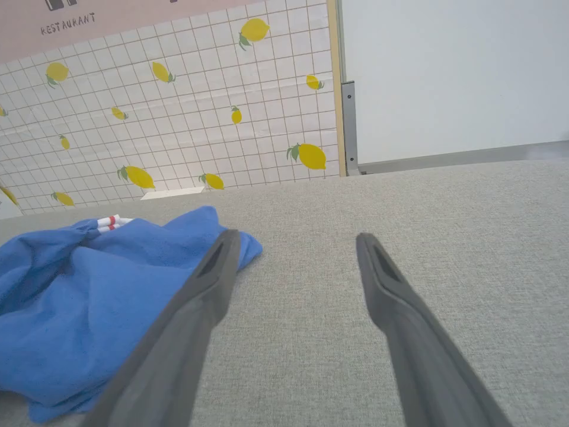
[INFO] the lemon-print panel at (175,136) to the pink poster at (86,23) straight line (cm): 35.7
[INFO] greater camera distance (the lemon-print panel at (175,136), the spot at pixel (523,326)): lemon-print panel at (175,136)
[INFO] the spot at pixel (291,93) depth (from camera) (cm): 81.0
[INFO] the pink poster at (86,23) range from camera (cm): 75.1
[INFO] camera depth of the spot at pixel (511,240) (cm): 24.7
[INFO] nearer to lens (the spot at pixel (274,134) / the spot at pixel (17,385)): spot at pixel (17,385)
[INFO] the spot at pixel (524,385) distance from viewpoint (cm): 15.6
